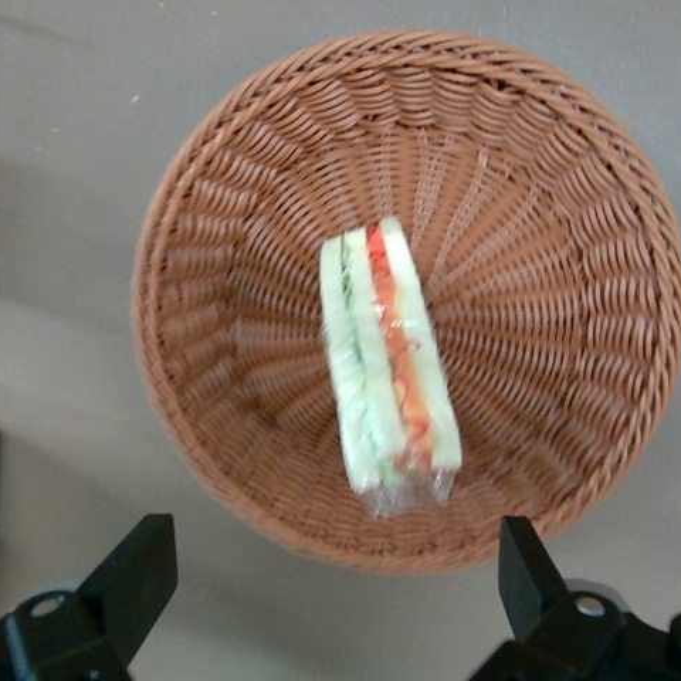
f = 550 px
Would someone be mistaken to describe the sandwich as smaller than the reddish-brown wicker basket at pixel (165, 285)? no
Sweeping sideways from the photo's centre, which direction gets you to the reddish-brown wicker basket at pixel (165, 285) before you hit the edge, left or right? left
